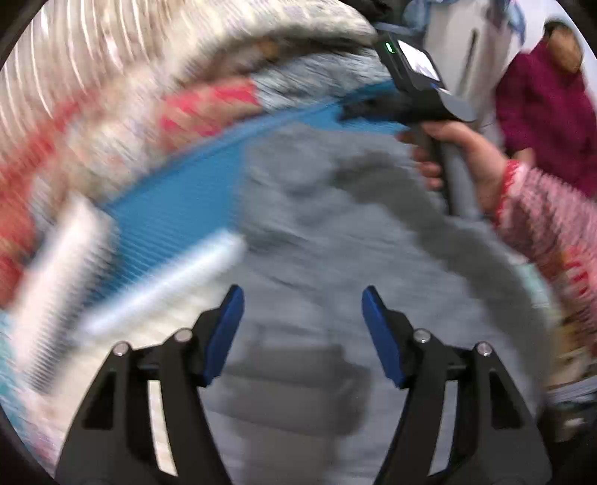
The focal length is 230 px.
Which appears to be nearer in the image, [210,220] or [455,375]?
[455,375]

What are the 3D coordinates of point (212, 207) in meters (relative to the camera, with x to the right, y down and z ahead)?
(-0.147, -0.048, 0.357)

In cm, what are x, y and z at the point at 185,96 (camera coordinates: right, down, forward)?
(-25.8, -31.2, 39.6)

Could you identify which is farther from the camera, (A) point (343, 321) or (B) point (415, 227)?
(B) point (415, 227)

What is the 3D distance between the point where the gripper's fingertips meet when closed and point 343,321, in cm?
13.2

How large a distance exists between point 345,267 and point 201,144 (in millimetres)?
404

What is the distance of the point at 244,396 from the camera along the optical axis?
19.8cm

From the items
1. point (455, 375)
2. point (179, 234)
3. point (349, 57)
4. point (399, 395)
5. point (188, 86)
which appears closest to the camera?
point (455, 375)

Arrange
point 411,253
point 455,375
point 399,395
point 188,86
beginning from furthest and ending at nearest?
point 188,86
point 411,253
point 399,395
point 455,375

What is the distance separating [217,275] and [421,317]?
0.869ft

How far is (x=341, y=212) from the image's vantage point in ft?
1.019

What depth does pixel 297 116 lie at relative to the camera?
48.5 centimetres

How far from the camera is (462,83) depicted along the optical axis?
467 mm

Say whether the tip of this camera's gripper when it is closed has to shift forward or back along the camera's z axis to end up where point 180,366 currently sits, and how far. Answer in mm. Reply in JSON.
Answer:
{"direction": "back", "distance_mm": 76}

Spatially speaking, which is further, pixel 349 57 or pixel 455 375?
pixel 349 57

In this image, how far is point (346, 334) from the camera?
23.1 cm

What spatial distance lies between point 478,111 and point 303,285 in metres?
0.910

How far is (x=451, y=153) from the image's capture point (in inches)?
6.27

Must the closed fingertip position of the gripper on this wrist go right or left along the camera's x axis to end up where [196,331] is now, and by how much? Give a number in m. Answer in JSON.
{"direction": "left", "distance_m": 0.040}

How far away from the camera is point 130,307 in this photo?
0.269 m

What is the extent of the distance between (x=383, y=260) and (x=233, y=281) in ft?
0.634

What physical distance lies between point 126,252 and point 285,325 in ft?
1.003

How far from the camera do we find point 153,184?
0.392m

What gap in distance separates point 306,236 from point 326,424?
22.6 centimetres

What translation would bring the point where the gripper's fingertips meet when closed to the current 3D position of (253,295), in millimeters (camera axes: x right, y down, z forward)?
(-57, 35, 131)

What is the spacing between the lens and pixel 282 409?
0.191 m

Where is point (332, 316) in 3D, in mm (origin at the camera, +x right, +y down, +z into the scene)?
(34, 89, 244)
